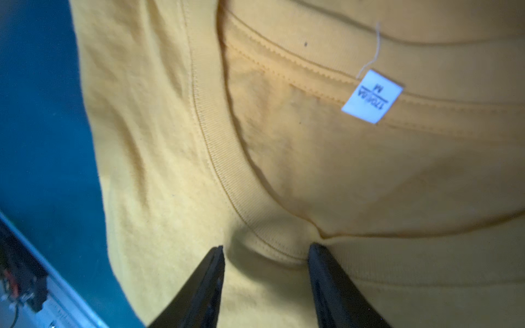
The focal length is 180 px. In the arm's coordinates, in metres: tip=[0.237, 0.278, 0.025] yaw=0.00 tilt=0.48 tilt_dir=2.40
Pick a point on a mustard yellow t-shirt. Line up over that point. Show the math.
Mustard yellow t-shirt: pixel (236, 161)
Where the gripper would land: (265, 257)
Gap right in the picture ≈ -0.017 m
Gap up in the picture ≈ 0.048 m
Picture right, in the arm's axes = (cos(yaw), sin(yaw)) = (cos(0.00), sin(0.00)) = (1.000, 0.000)
Picture up, in the arm's axes = (-sin(yaw), cos(yaw)) = (0.000, 1.000)
Move = gap right × picture right + gap up × picture up = -0.017 × (1.000, 0.000) + 0.048 × (0.000, 1.000) = (-0.017, 0.048) m
Target = tip + move = (0.237, 0.278) + (-0.017, 0.048) = (0.220, 0.326) m
Distance to move = √((-0.017)² + 0.048²) = 0.051 m
Already lined up (within 0.02 m)? 0.051 ≥ 0.02, so no
